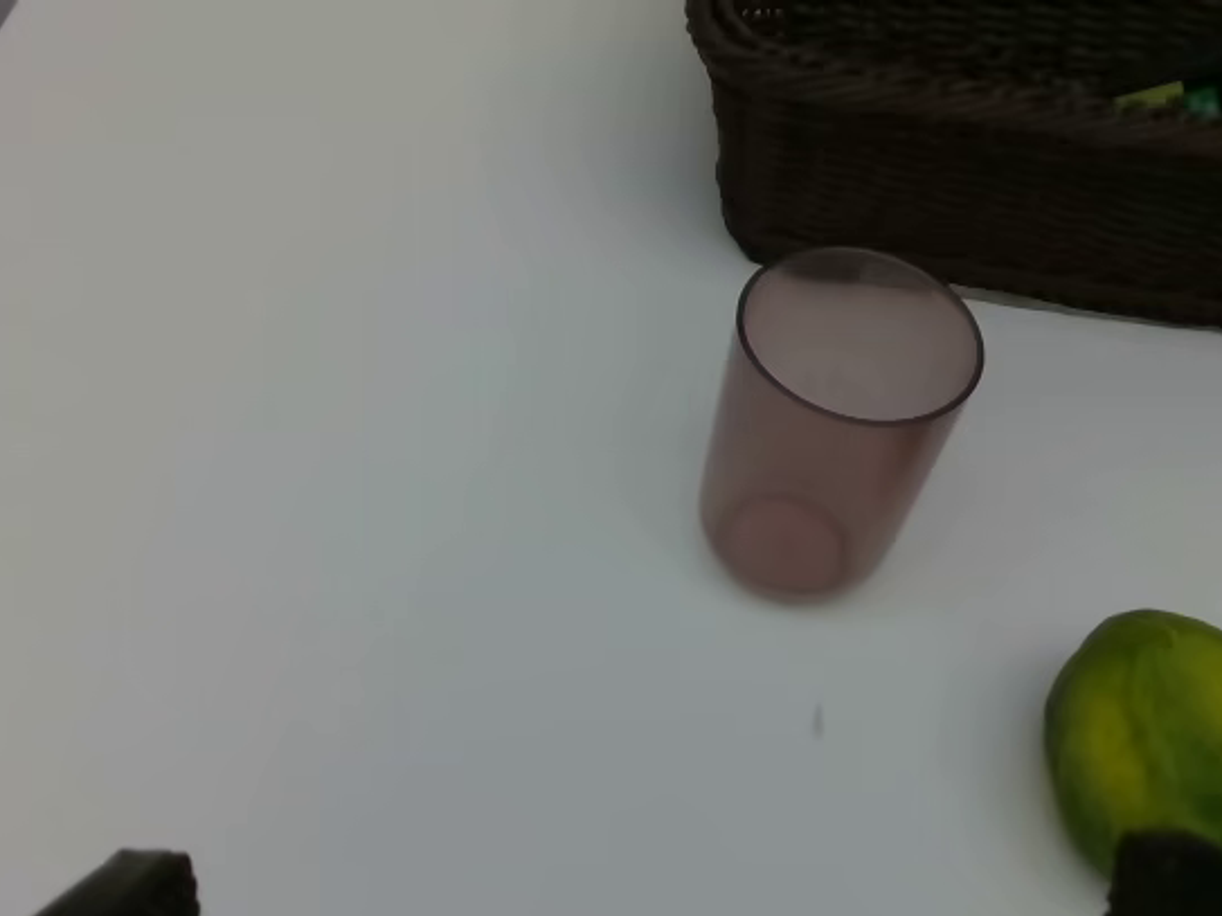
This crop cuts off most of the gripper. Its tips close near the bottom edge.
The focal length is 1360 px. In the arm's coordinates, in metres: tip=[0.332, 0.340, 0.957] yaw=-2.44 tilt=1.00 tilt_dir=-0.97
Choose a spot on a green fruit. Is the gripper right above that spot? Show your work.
Green fruit: at (1164, 719)
Going straight down, the gripper lands: below the image
Offset right in the image ≈ 0.172 m
Offset up in the image ≈ 0.119 m
Image right, in the arm's axes = (cos(yaw), sin(yaw)) = (cos(-2.44), sin(-2.44)) = (-0.764, -0.645)
Image up, in the arm's axes = (-sin(yaw), cos(yaw)) = (0.645, -0.764)
Move = offset right × image right + offset up × image up = 0.172 × (-0.764, -0.645) + 0.119 × (0.645, -0.764) = (-0.055, -0.202) m
Target = tip + move = (0.332, 0.340) + (-0.055, -0.202) = (0.277, 0.138) m
Length of the move = √((-0.055)² + (-0.202)²) = 0.209 m
Lined up (within 0.02 m)? 0.209 ≥ 0.02, so no
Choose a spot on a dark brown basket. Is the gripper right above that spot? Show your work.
Dark brown basket: at (939, 133)
Going straight down, the gripper lands: below the image
Offset right in the image ≈ 0.134 m
Offset up in the image ≈ 0.326 m
Image right, in the arm's axes = (cos(yaw), sin(yaw)) = (cos(-2.44), sin(-2.44)) = (-0.764, -0.645)
Image up, in the arm's axes = (-sin(yaw), cos(yaw)) = (0.645, -0.764)
Move = offset right × image right + offset up × image up = 0.134 × (-0.764, -0.645) + 0.326 × (0.645, -0.764) = (0.108, -0.335) m
Target = tip + move = (0.332, 0.340) + (0.108, -0.335) = (0.440, 0.005) m
Length of the move = √(0.108² + (-0.335)²) = 0.352 m
Lined up (within 0.02 m)? 0.352 ≥ 0.02, so no
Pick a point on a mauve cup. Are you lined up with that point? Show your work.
Mauve cup: at (856, 361)
Going straight down, the gripper lands: below the image
Offset right in the image ≈ 0.097 m
Offset up in the image ≈ 0.227 m
Image right, in the arm's axes = (cos(yaw), sin(yaw)) = (cos(-2.44), sin(-2.44)) = (-0.764, -0.645)
Image up, in the arm's axes = (-sin(yaw), cos(yaw)) = (0.645, -0.764)
Move = offset right × image right + offset up × image up = 0.097 × (-0.764, -0.645) + 0.227 × (0.645, -0.764) = (0.072, -0.236) m
Target = tip + move = (0.332, 0.340) + (0.072, -0.236) = (0.404, 0.104) m
Length of the move = √(0.072² + (-0.236)²) = 0.247 m
Lined up (within 0.02 m)? 0.247 ≥ 0.02, so no
